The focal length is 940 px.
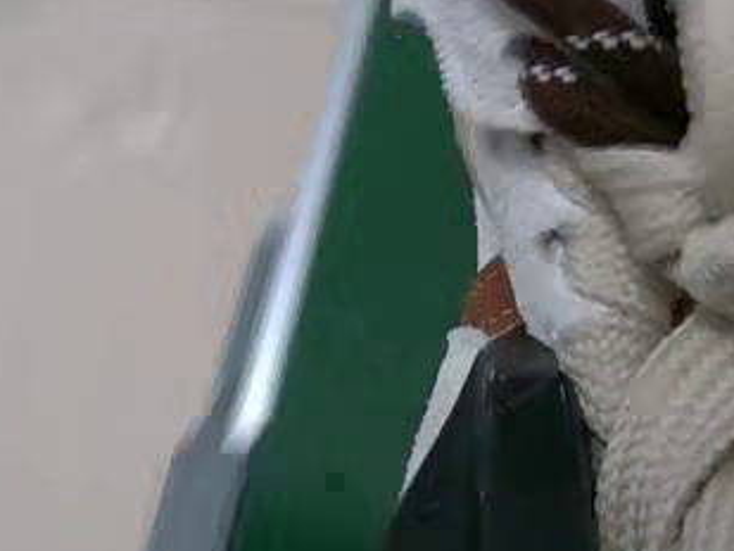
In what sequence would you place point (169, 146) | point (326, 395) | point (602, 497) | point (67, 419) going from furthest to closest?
point (169, 146), point (67, 419), point (326, 395), point (602, 497)

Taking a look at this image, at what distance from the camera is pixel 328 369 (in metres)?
0.156

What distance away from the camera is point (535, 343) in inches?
3.11

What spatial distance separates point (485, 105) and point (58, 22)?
0.307 metres

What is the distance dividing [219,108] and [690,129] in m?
0.259

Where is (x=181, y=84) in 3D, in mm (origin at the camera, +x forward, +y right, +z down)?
(323, -60, -63)

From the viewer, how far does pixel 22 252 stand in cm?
28.8

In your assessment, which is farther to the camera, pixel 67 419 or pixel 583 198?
pixel 67 419

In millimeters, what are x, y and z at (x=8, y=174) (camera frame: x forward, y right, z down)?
(310, -111, -31)

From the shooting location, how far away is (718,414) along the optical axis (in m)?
0.060

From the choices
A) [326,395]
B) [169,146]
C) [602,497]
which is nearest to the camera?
[602,497]

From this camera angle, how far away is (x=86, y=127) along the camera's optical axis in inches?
12.51

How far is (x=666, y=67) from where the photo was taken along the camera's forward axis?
6.9cm

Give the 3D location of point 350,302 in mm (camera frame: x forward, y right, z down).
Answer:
(162, -3, 5)

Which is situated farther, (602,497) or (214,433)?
(214,433)

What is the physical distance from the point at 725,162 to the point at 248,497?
105mm

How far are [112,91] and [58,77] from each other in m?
0.023

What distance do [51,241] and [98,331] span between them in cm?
4.0

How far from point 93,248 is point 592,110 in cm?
23.4

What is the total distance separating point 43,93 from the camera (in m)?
0.331

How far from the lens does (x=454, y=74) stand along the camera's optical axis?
0.085m

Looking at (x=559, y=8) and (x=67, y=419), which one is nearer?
(x=559, y=8)

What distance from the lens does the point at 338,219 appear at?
173 mm
